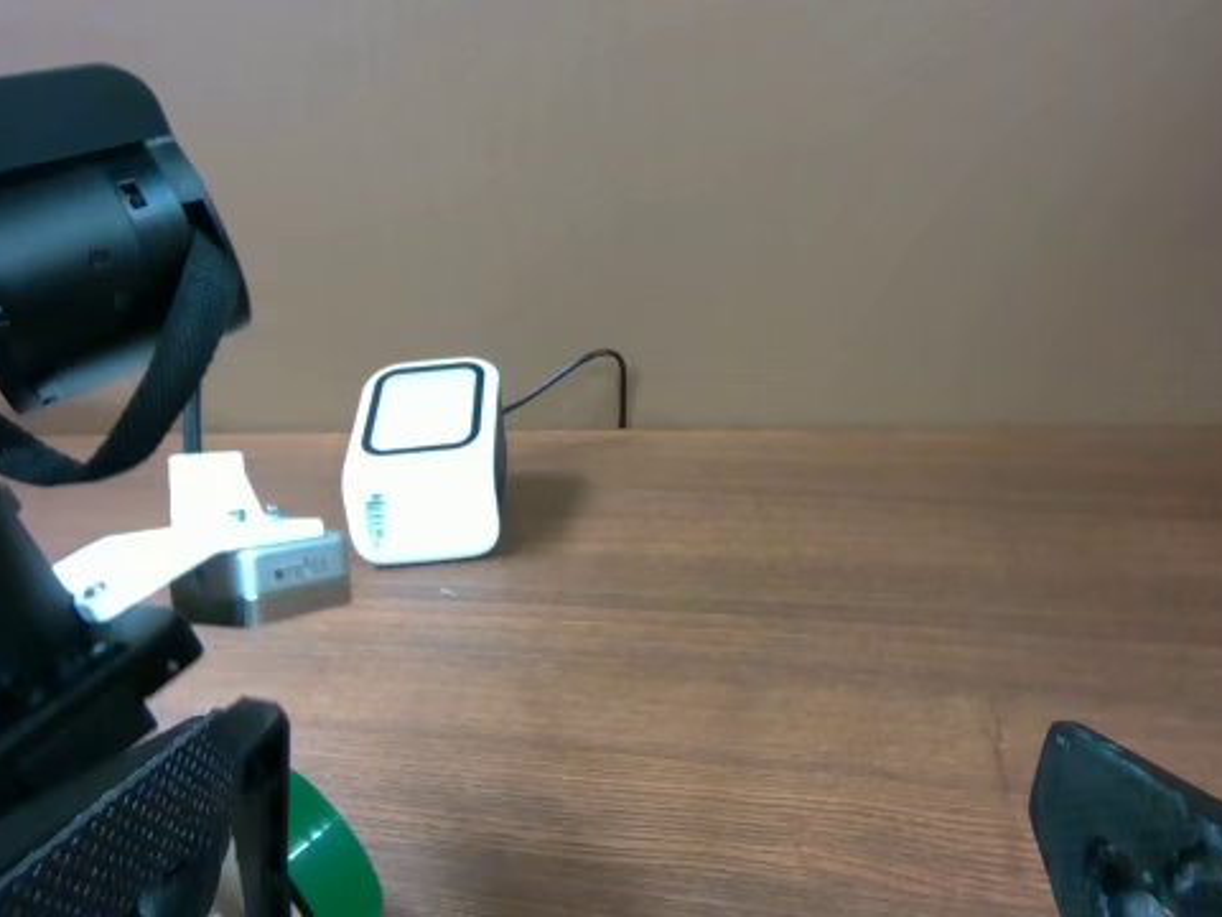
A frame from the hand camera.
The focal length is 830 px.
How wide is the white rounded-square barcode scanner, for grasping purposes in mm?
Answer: 94 mm
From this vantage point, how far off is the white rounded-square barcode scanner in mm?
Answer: 483 mm
